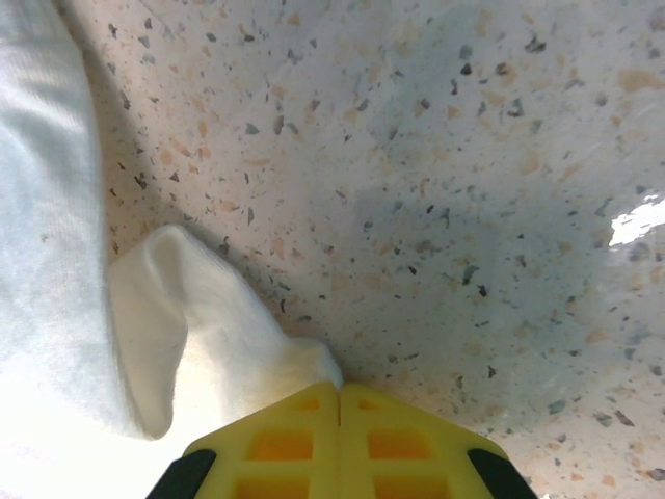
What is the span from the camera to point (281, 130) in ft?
0.25

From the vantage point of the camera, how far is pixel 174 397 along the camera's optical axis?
10.6 cm

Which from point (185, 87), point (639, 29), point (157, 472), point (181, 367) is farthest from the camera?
point (157, 472)

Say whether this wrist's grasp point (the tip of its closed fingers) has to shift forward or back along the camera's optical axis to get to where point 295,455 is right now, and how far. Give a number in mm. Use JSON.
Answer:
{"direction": "back", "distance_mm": 22}

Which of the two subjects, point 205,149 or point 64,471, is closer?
point 205,149

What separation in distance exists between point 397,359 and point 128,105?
0.08 m

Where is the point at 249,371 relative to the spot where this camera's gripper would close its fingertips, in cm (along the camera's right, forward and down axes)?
(-2.1, 0.2, -0.7)

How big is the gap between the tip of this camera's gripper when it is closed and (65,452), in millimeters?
99

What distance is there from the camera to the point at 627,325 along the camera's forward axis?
0.07 m

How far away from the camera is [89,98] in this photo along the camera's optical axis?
0.269ft

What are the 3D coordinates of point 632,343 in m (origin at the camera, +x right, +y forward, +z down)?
(0.054, 0.072, 0.016)

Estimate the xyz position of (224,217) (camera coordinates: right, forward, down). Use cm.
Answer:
(-2.3, 8.7, -0.8)

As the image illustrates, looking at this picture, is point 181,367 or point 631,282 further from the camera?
point 181,367

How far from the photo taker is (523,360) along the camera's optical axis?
0.261 feet

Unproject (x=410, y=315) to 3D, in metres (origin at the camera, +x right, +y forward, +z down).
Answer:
(0.016, 0.083, 0.013)

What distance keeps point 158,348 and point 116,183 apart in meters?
0.04

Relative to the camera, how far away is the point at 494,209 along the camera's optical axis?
0.07m

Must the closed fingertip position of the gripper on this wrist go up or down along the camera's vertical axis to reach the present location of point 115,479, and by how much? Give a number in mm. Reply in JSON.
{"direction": "down", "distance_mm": 38}

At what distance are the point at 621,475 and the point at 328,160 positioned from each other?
8.7 centimetres

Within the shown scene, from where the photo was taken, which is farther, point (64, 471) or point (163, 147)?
point (64, 471)

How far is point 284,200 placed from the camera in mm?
82

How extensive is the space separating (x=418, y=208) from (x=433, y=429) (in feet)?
0.13

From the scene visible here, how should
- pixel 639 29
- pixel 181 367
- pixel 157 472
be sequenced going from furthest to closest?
pixel 157 472 → pixel 181 367 → pixel 639 29

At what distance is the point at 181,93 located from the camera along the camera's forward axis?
3.13 inches

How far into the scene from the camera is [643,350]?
0.07m

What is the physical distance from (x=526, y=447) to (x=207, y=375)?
7.5 centimetres

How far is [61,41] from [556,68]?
0.298 feet
